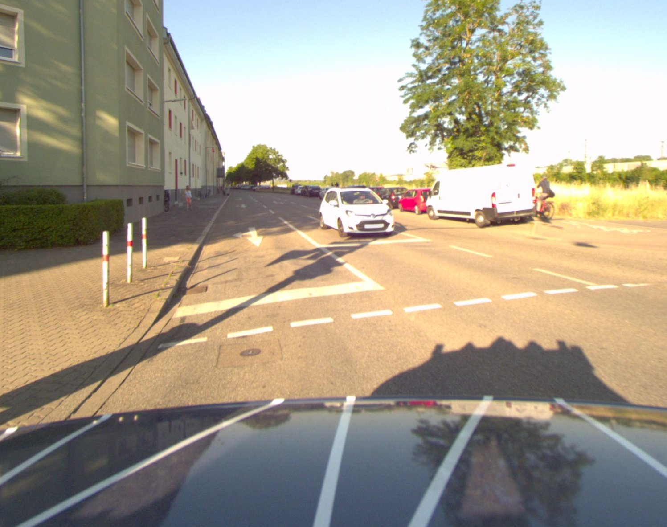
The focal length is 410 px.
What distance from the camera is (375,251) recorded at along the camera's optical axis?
402 inches

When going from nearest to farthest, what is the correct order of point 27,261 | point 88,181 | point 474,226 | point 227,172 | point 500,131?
point 27,261
point 88,181
point 474,226
point 500,131
point 227,172

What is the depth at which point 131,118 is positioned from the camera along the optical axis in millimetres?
16037

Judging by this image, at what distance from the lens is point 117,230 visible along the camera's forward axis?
13980 mm

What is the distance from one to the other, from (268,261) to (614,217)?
1525 centimetres

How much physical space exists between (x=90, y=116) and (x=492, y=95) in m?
20.7

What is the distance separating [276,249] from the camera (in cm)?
1109

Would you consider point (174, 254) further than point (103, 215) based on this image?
No

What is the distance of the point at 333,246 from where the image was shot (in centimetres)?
1112

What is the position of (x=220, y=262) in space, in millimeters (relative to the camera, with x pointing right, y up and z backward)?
(-2675, 65, -10007)

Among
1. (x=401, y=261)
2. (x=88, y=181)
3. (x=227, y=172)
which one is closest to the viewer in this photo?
(x=401, y=261)

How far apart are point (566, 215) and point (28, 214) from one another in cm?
1906

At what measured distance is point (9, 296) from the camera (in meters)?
6.84

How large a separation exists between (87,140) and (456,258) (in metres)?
12.7

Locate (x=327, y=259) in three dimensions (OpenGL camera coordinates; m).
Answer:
(-0.10, 0.12, -9.27)

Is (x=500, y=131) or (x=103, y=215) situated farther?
(x=500, y=131)

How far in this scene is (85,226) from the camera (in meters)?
10.9

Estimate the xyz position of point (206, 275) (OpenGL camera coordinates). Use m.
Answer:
(-2.55, -0.20, -8.57)

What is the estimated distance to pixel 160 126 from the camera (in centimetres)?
2197

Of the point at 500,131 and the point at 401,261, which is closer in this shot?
the point at 401,261

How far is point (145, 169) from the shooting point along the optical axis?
18.7 m

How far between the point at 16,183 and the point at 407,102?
969 inches

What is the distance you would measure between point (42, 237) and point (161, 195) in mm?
13588
